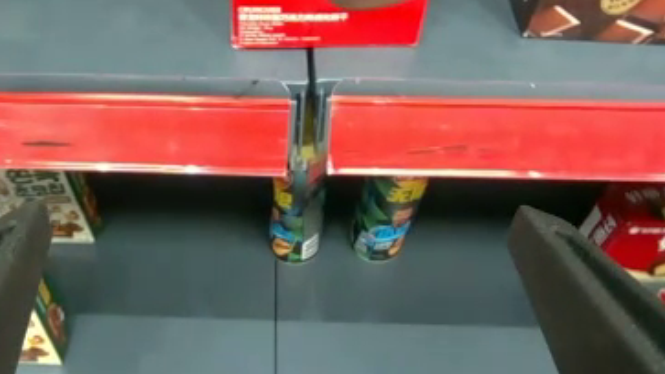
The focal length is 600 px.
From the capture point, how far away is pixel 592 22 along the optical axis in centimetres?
35.7

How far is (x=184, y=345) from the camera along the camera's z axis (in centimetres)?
65.3

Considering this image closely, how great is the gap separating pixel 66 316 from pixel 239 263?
215mm

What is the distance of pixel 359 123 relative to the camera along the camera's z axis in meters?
0.32

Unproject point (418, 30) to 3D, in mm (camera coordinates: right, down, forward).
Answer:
(43, -82, 336)

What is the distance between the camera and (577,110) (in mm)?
333

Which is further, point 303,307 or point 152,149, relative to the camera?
point 303,307

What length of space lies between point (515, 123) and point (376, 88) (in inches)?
2.94

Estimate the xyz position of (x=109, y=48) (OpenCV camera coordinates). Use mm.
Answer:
(-120, -74, 316)

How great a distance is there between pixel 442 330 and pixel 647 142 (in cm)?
42.1

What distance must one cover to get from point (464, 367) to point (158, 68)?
524mm

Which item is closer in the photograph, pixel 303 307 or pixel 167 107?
pixel 167 107

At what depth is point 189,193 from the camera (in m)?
0.80

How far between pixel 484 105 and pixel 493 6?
0.08 metres

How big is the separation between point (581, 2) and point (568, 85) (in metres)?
0.05

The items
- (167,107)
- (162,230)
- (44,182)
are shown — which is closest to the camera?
(167,107)

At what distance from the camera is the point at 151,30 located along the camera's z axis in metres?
0.33

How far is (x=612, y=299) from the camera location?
0.11 metres

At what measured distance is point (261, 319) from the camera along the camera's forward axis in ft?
2.26

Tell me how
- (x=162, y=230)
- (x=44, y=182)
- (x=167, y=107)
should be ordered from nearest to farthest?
1. (x=167, y=107)
2. (x=44, y=182)
3. (x=162, y=230)

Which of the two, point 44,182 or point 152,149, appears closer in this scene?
point 152,149

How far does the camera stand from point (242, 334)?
0.67m

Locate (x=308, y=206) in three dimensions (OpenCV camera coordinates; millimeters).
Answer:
(-29, 22, 676)
